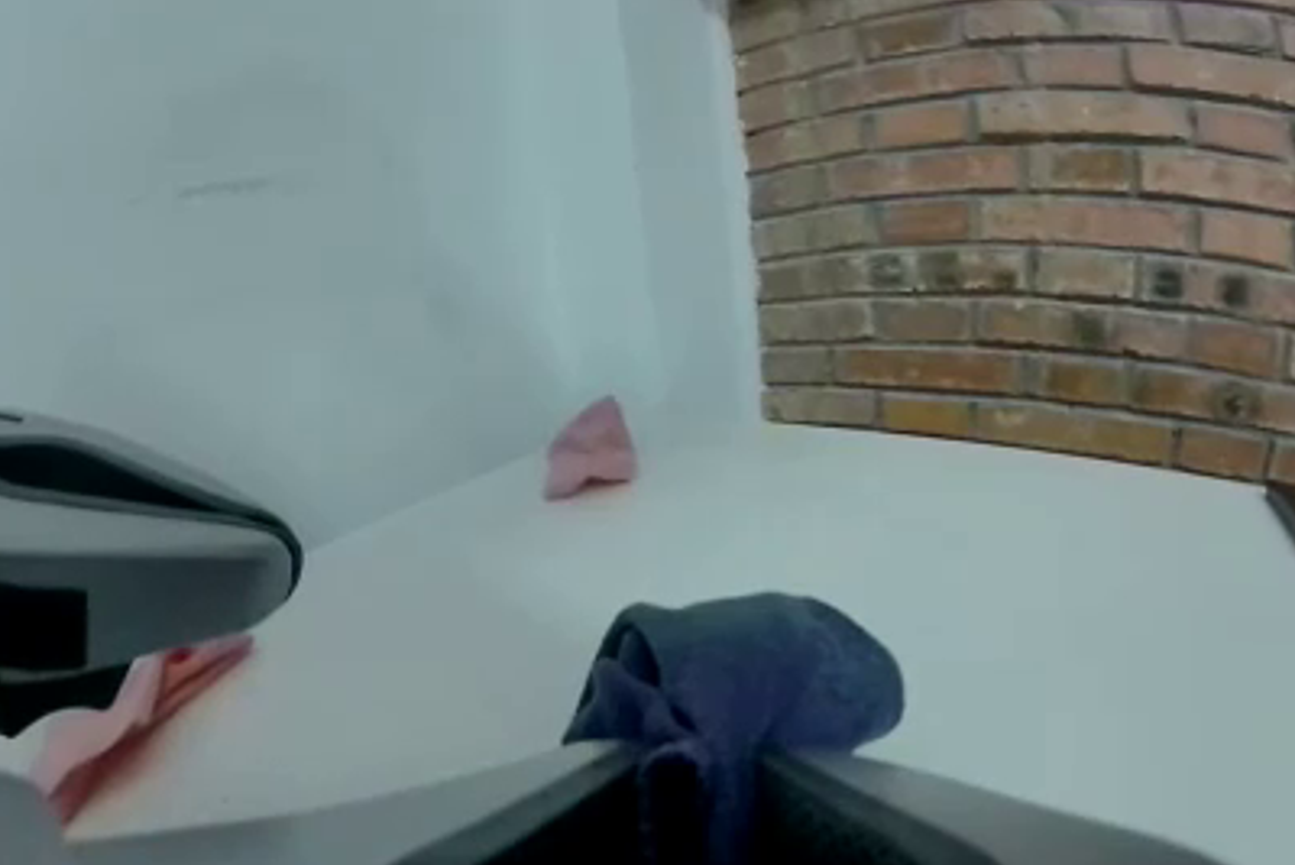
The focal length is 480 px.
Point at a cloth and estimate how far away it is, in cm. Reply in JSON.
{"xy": [594, 451], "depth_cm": 38.6}
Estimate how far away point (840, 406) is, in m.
0.64
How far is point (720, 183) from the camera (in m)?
0.57
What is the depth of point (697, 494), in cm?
34.4
